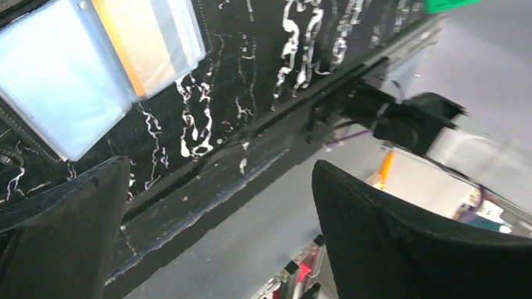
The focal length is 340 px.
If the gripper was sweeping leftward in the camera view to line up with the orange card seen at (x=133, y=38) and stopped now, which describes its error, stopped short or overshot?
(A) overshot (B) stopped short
(B)
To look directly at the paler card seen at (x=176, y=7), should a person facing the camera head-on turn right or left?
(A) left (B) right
(B)
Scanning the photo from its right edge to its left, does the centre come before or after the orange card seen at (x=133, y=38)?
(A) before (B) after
(A)
